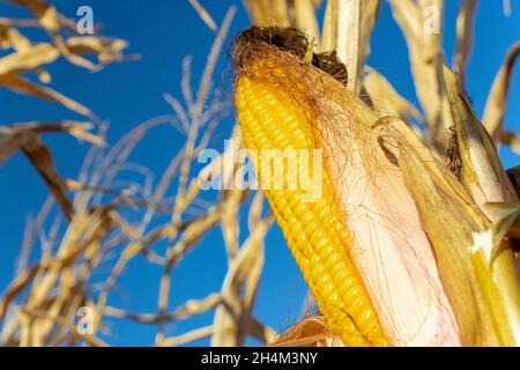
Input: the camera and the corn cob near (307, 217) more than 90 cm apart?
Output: no
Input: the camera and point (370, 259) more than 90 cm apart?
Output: no
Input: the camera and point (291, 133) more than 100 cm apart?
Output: no
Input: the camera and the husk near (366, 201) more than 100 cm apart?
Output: no
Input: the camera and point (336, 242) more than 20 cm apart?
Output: yes
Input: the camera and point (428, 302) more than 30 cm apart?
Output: yes
